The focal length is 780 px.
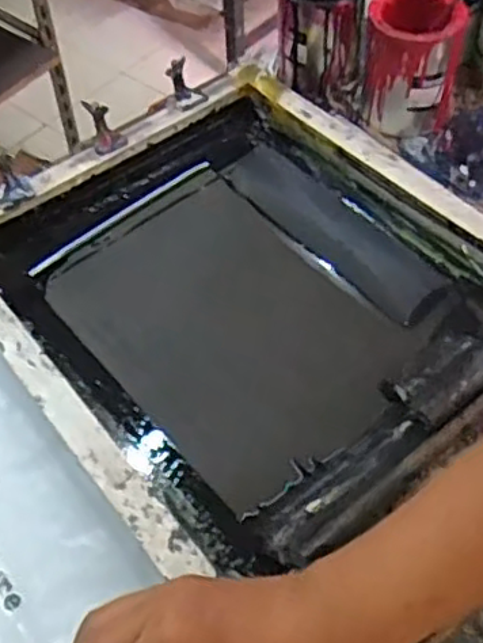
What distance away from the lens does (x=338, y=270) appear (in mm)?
807

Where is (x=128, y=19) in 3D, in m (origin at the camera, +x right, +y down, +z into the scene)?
(-0.347, -0.921, 2.340)

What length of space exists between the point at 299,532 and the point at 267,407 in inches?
6.21

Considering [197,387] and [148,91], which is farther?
[148,91]

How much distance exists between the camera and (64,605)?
0.667 metres

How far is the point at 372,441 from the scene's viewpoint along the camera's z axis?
0.650 m

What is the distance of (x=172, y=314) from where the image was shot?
2.610 feet

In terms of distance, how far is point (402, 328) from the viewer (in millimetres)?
740

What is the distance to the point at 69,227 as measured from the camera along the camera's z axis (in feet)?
2.904

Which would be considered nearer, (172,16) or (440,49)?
(440,49)

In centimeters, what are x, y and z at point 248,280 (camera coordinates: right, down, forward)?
(0.8, -4.3, 81.6)

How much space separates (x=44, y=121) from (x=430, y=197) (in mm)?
1752

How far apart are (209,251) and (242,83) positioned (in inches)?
10.26

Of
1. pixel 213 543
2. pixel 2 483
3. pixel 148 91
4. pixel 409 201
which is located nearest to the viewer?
pixel 213 543

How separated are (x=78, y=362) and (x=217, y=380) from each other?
14.0cm

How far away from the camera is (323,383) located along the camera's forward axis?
0.724m

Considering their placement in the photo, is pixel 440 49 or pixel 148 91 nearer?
pixel 440 49

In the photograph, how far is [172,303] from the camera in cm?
80.5

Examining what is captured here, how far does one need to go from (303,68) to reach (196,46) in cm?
153.5

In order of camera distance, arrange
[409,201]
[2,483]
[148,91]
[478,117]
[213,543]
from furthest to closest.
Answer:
[148,91] > [478,117] > [409,201] > [2,483] > [213,543]

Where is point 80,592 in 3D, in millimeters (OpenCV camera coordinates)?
(-131, 221, 671)

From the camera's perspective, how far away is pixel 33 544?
699mm

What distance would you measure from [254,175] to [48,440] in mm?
380
